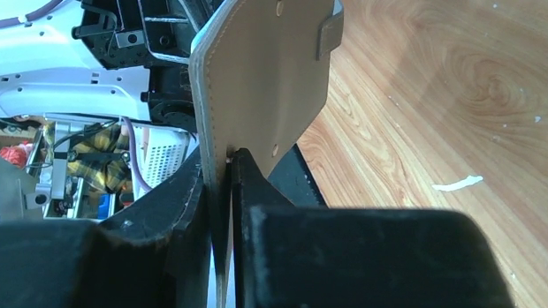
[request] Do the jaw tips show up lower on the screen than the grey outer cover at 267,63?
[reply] Yes.
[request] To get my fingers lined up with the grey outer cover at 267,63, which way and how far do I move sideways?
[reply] 0.017 metres to the right.
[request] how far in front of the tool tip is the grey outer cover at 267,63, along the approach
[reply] 0.025 metres.
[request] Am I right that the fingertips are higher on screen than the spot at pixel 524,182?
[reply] Yes.
